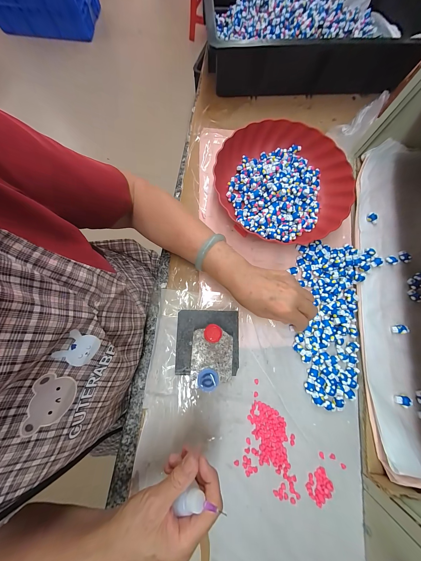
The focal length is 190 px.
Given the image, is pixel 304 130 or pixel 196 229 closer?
pixel 196 229

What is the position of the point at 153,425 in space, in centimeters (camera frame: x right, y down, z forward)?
(-8.8, 22.5, 30.2)

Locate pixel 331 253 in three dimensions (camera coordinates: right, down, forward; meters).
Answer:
(0.221, -0.049, 0.355)

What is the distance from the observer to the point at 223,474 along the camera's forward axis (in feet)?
0.922

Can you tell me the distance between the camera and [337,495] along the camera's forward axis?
0.926 ft

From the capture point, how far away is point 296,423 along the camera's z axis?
0.302 metres

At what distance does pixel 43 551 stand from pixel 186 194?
0.503 m

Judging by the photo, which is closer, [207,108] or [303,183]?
[303,183]

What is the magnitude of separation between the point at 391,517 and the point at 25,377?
1.458ft

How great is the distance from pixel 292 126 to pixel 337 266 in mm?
280

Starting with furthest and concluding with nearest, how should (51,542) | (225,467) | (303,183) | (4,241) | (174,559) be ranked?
(303,183), (225,467), (51,542), (174,559), (4,241)

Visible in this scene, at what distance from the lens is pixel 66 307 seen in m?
0.185

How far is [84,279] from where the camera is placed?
0.201m

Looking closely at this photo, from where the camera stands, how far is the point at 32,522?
0.238 meters

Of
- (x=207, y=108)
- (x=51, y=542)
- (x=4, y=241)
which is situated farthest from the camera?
(x=207, y=108)

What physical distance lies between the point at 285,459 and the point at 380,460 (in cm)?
12.9

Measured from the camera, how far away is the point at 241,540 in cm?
26.8

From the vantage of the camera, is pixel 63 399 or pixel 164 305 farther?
pixel 164 305

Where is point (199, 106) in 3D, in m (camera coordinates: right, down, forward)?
(-0.025, -0.397, 0.446)

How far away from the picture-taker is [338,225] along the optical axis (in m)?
0.327

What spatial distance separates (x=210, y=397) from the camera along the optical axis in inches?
12.09

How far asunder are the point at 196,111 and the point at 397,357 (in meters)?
0.614

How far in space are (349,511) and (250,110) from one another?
733 mm
